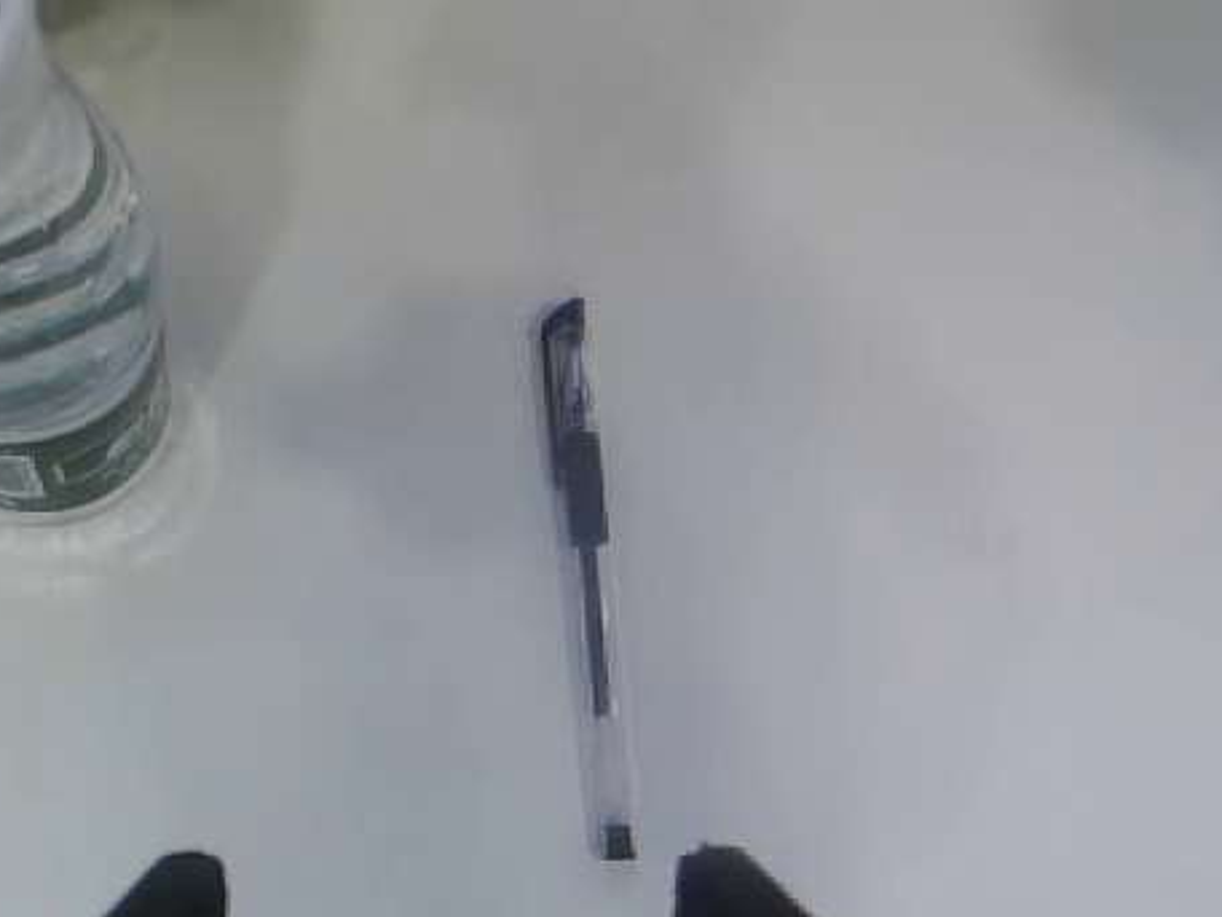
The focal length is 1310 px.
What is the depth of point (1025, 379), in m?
0.387
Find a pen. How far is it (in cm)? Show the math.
Position in the image: (574, 446)
Edge pixels: (560, 305), (619, 863)
Size in the image = √((619 − 560)² + (863 − 305)²) = 561 px
Real size ≈ 14.8 cm
Depth = focal length × real size / size in the image = 1310 × 14.8 / 561 = 34.6 cm
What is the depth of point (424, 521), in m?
0.345
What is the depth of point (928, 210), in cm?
39.1
